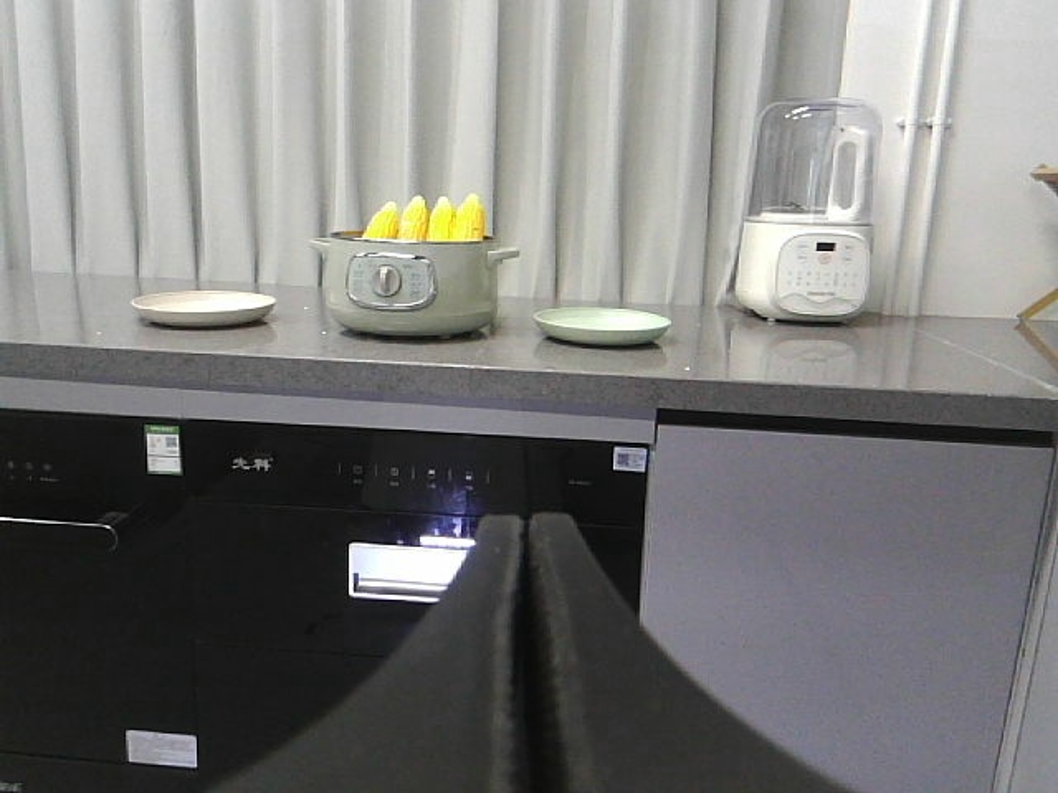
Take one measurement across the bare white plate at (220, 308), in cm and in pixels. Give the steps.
Physical span ≈ 19.5 cm
Edges: (136, 308), (271, 308)
Span in pixels = 271 - 136 = 135 px
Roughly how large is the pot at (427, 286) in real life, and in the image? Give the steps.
Physical span ≈ 24.9 cm
Edges: (322, 281), (496, 290)
Span in pixels = √((496 - 322)² + (290 - 281)²) = 174 px
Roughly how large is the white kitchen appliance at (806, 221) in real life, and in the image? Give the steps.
Physical span ≈ 37.6 cm
Edges: (799, 319), (816, 101)
Span in pixels = √((816 - 799)² + (319 - 101)²) = 219 px
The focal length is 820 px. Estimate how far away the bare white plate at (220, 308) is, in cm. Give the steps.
Distance from the camera = focal length · physical span / span in pixels = 820 · 19.5 / 135 = 118.4 cm
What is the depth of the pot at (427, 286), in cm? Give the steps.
Distance from the camera = focal length · physical span / span in pixels = 820 · 24.9 / 174 = 117.3 cm
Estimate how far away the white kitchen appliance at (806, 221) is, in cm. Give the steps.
Distance from the camera = focal length · physical span / span in pixels = 820 · 37.6 / 219 = 140.8 cm
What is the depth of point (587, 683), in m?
0.08
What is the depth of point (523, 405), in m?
1.02
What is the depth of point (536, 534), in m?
0.11
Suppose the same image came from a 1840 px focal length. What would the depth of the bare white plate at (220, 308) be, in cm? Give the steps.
Distance from the camera = focal length · physical span / span in pixels = 1840 · 19.5 / 135 = 265.8 cm
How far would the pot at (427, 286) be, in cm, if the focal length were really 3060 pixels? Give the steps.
Distance from the camera = focal length · physical span / span in pixels = 3060 · 24.9 / 174 = 437.9 cm
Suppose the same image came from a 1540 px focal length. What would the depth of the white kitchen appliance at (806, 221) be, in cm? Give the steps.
Distance from the camera = focal length · physical span / span in pixels = 1540 · 37.6 / 219 = 264.4 cm
